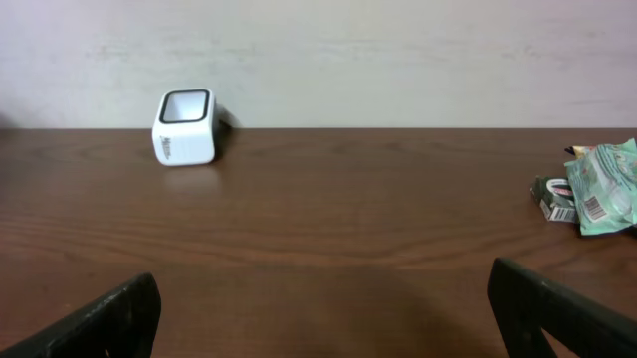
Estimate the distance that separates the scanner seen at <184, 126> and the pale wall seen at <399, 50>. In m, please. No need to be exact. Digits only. 0.36
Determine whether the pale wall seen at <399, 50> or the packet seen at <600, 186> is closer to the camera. packet
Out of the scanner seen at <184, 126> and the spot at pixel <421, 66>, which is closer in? scanner seen at <184, 126>
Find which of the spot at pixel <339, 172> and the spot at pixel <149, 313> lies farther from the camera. spot at pixel <339, 172>
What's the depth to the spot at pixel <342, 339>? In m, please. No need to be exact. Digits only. 0.26
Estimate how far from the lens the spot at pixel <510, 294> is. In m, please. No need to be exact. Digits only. 0.08
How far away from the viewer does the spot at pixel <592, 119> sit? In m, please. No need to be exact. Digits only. 0.58
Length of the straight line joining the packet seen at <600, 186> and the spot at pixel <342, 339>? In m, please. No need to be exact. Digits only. 0.31
